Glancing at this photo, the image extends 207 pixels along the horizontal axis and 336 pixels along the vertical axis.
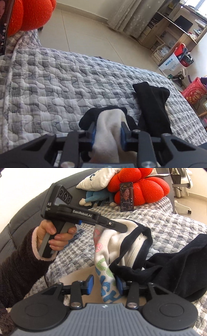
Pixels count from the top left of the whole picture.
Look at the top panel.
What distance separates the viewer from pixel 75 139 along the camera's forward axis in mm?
86

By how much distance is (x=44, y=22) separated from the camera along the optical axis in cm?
34.8

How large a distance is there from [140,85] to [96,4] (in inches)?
83.49

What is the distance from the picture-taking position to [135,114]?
12.02 inches

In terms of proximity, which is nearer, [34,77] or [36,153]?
[36,153]

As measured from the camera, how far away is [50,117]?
0.201 metres

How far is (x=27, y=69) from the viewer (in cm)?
23.9

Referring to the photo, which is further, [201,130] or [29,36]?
[201,130]

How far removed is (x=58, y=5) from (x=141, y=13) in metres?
1.347

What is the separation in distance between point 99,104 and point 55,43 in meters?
1.031

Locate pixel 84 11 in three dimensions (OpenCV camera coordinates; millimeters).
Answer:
(-313, -1183, 2010)

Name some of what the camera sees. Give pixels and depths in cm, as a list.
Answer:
- grey-and-white quilted bed cover (54, 88): 24.6 cm

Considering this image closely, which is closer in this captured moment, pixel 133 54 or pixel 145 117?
pixel 145 117

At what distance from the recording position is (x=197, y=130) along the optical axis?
0.408 metres

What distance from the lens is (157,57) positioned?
2.125 m

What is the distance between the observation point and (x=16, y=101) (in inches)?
7.33

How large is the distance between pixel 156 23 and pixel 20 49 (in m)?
2.492

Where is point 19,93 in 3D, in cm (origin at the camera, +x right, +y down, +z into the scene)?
(-13.9, 1.5, 19.8)
